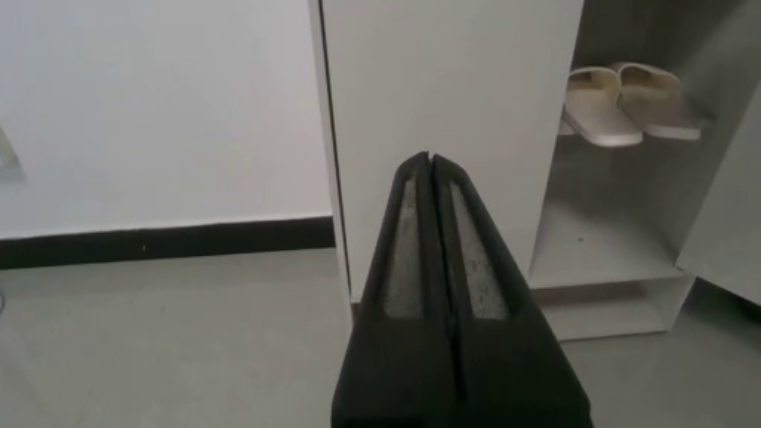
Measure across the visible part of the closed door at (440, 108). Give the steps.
Real span ≈ 20.5 cm
Endpoints: (333, 108), (558, 108)
Span in the image = 558 - 333 = 225 px
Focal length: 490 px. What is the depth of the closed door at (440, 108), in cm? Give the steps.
Depth = focal length · real span / span in the image = 490 · 20.5 / 225 = 44.6 cm
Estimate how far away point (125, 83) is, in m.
0.654
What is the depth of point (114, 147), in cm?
70.7
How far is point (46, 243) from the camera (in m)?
0.789
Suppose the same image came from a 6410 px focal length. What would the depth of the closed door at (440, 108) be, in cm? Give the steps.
Depth = focal length · real span / span in the image = 6410 · 20.5 / 225 = 584.0 cm
